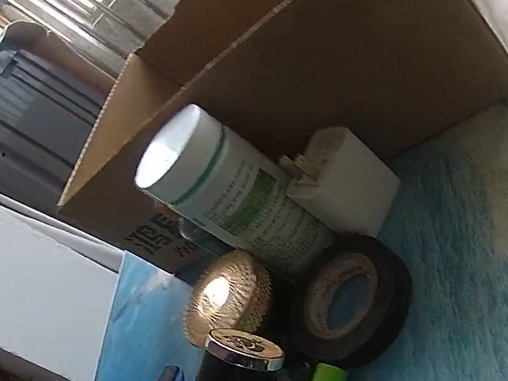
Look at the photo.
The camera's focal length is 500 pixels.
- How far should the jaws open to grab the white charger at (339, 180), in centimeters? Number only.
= 5.6
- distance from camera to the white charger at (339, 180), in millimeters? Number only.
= 242
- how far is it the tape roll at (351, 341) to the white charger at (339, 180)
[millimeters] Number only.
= 80
